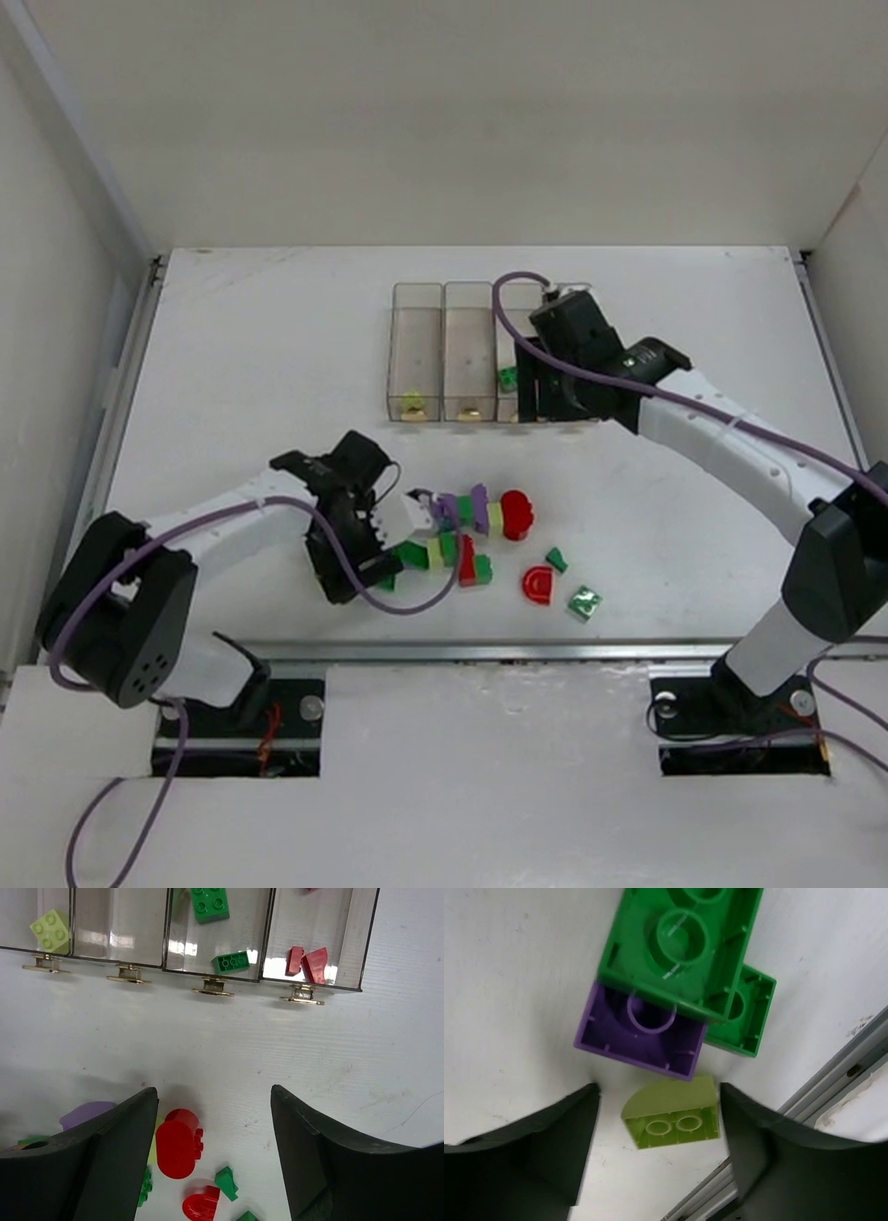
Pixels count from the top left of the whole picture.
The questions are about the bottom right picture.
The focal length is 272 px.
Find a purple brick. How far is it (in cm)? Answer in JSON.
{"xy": [645, 1031], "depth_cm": 7.0}
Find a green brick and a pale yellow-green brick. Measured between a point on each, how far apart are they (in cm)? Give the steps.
Green brick: at (680, 943), depth ≈ 6.7 cm
Pale yellow-green brick: at (673, 1113), depth ≈ 14.1 cm
Gap in the image plane ≈ 5.7 cm
Depth gap = 14.1 - 6.7 = 7.4 cm
Total distance = sqrt(gap in the image plane^2 + depth gap^2) = sqrt(5.7^2 + 7.4^2) = 9.3 cm
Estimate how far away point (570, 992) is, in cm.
11.1
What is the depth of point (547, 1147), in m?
0.09
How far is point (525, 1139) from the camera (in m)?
0.07
